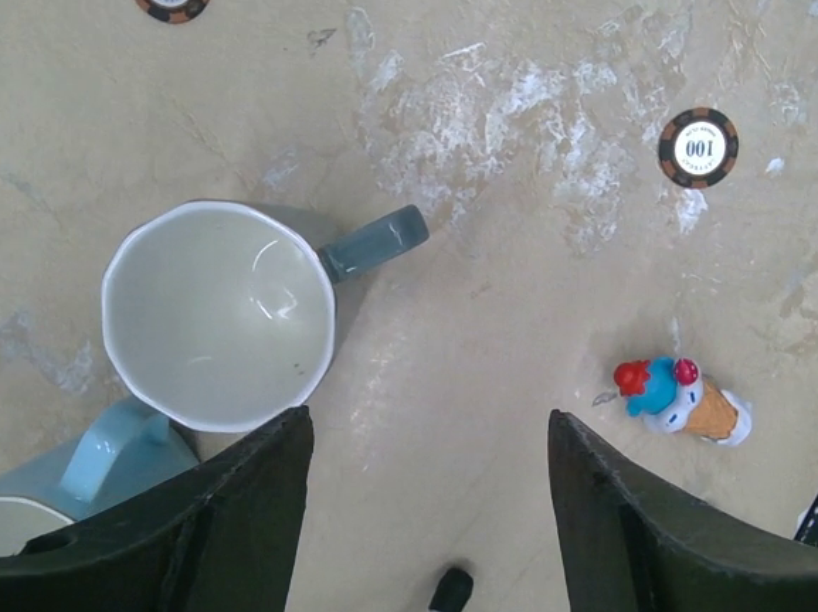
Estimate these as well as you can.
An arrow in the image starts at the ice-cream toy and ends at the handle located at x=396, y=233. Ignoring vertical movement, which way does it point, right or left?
left

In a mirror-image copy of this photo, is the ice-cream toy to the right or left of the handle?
left

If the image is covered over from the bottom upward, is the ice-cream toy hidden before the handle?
yes

